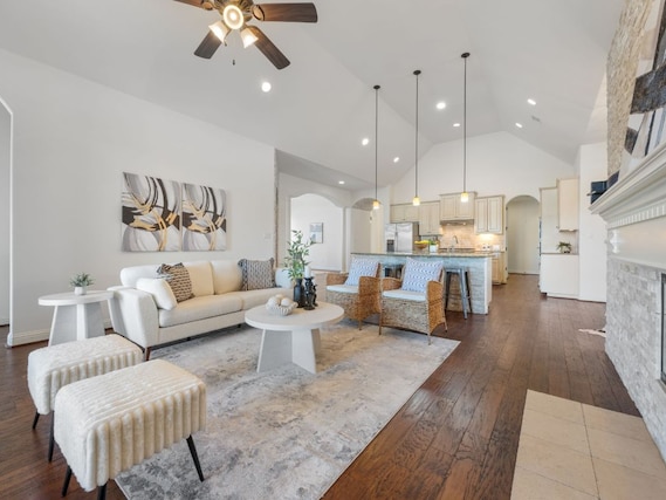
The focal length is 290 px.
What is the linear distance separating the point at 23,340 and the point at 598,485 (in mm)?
4836

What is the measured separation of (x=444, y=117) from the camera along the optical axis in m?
6.82

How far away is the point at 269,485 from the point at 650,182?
2148 mm

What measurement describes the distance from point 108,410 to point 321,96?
5276 mm

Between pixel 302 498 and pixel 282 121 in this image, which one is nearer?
pixel 302 498

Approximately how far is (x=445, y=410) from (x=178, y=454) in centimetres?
160

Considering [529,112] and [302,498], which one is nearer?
[302,498]

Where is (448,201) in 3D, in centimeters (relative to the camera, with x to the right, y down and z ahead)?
(324, -134, 815)

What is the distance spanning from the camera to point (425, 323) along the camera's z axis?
3.23 meters

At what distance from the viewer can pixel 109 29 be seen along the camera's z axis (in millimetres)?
3078

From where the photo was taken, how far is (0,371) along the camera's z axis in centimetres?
242

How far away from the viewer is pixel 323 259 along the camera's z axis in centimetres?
1111

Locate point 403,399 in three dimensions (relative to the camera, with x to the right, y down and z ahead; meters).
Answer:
(0.49, 1.05, 2.04)

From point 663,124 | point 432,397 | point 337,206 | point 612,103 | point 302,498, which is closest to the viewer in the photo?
point 302,498

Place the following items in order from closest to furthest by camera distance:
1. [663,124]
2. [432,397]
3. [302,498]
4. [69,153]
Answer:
[302,498]
[663,124]
[432,397]
[69,153]

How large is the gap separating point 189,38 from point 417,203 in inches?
174

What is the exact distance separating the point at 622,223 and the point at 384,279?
2220 mm

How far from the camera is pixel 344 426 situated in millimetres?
1733

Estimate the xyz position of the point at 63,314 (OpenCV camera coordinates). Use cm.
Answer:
(-263, 63, 281)

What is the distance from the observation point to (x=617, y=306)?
8.41 feet

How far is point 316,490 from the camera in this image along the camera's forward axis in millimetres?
1287

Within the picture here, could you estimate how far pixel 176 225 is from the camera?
426cm

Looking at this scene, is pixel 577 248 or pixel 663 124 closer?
pixel 663 124
